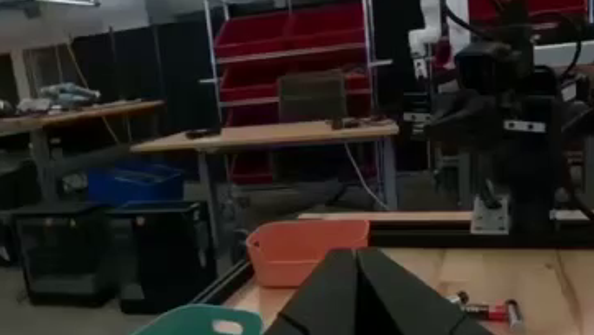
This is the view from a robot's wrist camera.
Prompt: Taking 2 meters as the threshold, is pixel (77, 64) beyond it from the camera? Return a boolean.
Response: True

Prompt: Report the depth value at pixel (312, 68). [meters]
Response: 3.82 meters.

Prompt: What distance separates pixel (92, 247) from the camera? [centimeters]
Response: 279 centimeters.

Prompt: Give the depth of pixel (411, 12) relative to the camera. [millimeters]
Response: 3707 millimeters.

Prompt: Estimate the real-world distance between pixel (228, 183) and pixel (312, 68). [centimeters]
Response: 101 centimeters.

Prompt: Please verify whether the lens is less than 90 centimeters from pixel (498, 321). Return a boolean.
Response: True

